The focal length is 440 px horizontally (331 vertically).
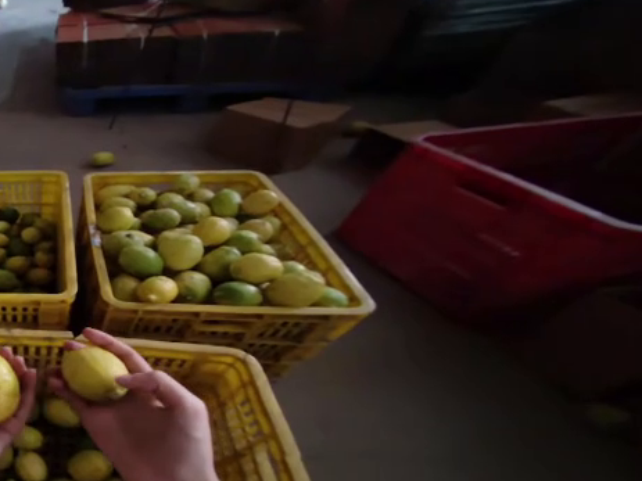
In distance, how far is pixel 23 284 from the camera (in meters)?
0.804

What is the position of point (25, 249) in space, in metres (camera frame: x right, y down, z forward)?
(-0.492, -0.001, 0.855)

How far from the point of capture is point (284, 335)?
0.814 m

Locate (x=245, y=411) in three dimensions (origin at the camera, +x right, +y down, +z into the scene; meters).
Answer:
(-0.052, 0.272, 0.614)

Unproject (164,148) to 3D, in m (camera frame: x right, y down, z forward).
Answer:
(-0.408, -0.445, 1.680)

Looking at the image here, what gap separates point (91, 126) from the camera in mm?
1720

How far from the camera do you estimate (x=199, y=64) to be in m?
1.803

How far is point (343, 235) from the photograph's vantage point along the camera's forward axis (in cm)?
149.1

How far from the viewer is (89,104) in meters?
1.753

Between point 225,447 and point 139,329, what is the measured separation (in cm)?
23.0

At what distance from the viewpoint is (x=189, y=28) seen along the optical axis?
1816 mm

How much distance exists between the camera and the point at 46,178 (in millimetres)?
897

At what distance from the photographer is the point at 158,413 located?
0.939 ft
